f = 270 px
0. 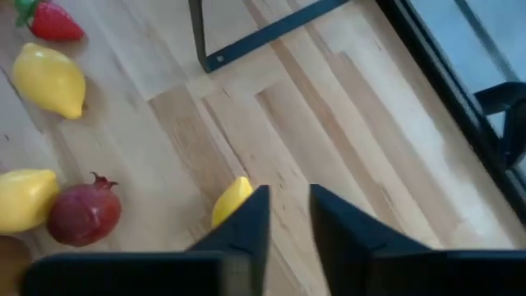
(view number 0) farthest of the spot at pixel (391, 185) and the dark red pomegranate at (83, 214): The spot at pixel (391, 185)
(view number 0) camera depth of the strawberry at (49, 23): 223 millimeters
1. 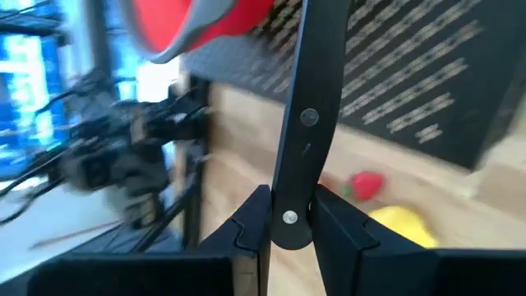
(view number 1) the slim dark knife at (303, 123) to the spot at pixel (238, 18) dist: 120 millimeters
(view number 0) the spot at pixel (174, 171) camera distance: 255 millimeters
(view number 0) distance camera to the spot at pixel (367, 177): 288 millimeters
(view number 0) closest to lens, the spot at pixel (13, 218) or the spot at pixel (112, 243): The spot at pixel (13, 218)
